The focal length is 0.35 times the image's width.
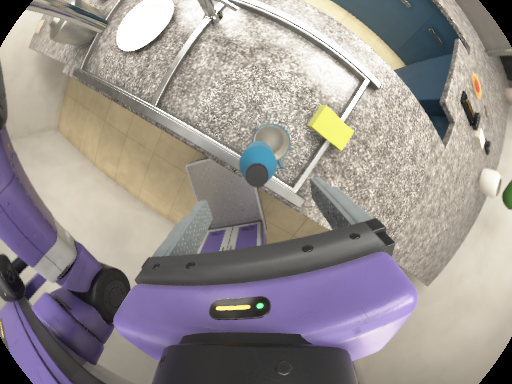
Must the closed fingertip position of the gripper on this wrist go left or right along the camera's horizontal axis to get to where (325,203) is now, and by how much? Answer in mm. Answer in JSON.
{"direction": "right", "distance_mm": 51}

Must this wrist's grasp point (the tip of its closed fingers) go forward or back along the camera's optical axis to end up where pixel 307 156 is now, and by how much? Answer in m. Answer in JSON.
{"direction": "forward", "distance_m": 0.372}

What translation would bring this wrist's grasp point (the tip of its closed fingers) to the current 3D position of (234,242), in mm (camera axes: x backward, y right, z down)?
(-1024, -155, 348)

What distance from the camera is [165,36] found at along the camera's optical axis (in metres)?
0.405

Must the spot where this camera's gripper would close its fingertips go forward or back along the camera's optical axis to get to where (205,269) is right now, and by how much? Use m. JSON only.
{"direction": "back", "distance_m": 0.120}

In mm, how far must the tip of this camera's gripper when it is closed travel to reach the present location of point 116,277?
317

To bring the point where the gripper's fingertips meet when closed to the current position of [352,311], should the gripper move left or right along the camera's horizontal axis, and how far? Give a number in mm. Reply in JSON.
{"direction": "right", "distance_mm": 22}

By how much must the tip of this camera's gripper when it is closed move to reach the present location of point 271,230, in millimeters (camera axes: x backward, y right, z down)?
(-1524, 149, 370)

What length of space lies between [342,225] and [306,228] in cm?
169.3

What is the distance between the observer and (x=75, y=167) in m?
1.246

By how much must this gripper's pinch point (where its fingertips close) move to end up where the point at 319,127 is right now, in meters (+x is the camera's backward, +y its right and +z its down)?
(-0.282, 0.180, -0.195)

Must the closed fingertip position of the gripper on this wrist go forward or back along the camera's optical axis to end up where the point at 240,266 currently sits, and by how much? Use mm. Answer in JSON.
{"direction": "back", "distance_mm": 121}

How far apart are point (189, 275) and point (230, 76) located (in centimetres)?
57.3

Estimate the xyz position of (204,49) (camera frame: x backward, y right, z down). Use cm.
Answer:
(-43.6, -17.0, -47.1)

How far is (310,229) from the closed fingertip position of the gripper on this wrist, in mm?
1651

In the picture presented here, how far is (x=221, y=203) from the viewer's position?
1413mm

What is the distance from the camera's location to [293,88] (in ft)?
1.582

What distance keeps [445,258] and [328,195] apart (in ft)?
5.582

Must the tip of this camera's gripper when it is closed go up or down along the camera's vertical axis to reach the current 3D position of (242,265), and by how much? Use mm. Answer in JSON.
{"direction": "down", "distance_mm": 21}

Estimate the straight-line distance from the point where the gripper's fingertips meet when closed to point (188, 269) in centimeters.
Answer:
12.5
